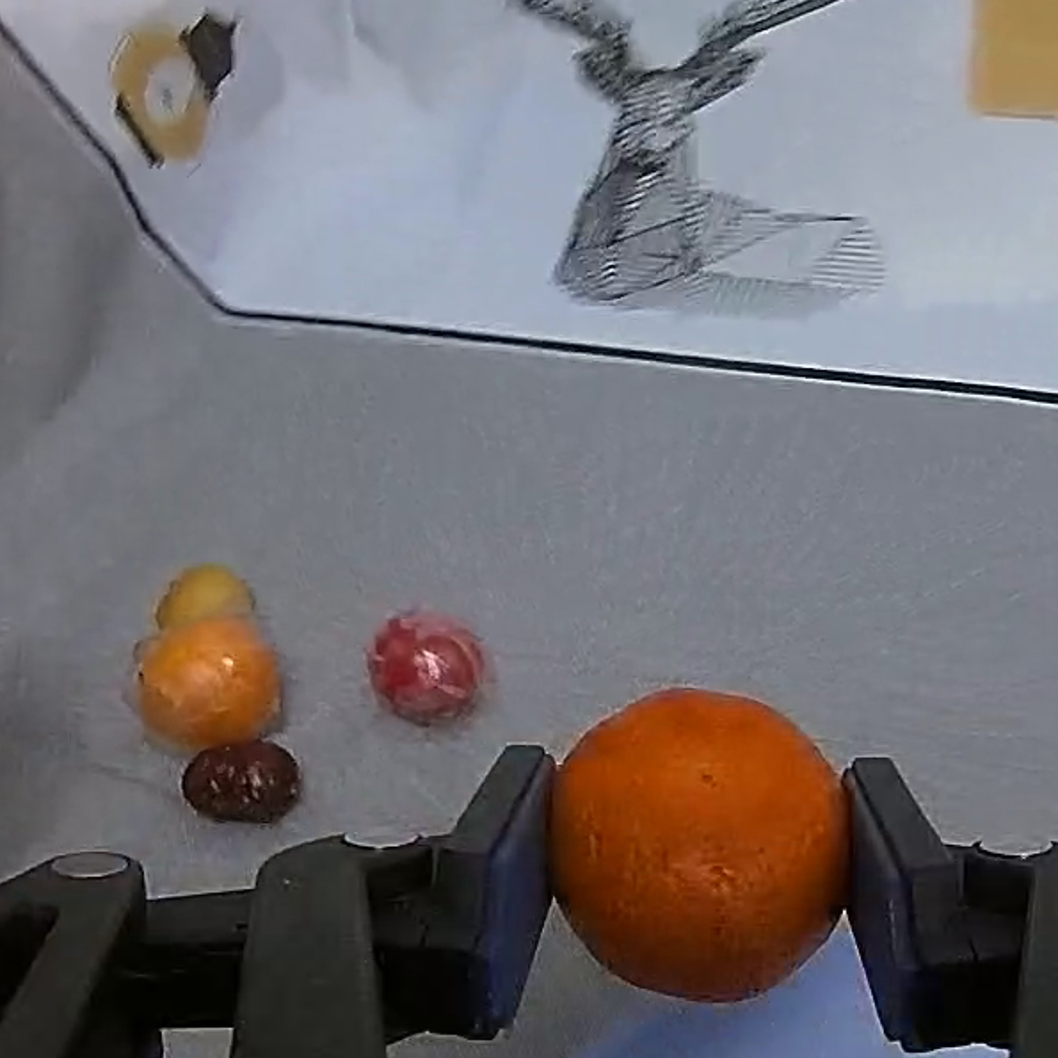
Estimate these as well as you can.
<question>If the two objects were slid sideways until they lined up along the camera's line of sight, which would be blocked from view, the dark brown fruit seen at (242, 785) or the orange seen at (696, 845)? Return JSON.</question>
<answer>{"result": "the dark brown fruit"}</answer>
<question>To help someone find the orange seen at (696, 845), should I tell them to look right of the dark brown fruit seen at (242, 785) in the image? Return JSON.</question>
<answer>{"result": "yes"}</answer>
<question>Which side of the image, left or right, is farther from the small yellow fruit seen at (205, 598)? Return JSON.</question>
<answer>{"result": "right"}</answer>
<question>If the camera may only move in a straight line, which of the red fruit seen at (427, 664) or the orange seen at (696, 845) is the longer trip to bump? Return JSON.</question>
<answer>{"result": "the red fruit"}</answer>
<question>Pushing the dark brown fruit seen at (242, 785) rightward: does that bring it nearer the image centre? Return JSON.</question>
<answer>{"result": "yes"}</answer>
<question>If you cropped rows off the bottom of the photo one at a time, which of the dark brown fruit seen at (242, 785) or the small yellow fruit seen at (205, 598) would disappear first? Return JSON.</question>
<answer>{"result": "the dark brown fruit"}</answer>
